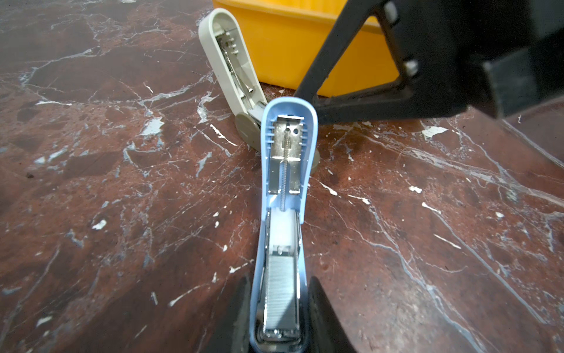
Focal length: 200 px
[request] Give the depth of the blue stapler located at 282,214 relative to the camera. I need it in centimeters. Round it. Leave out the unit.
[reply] 11
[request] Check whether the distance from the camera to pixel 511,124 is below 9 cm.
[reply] Nope.
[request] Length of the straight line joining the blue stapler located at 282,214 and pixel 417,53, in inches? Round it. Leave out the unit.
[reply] 3
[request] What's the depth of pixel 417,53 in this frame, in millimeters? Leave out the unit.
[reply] 76
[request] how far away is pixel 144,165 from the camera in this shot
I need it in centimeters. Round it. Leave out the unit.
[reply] 14
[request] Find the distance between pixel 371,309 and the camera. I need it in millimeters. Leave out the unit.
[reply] 99
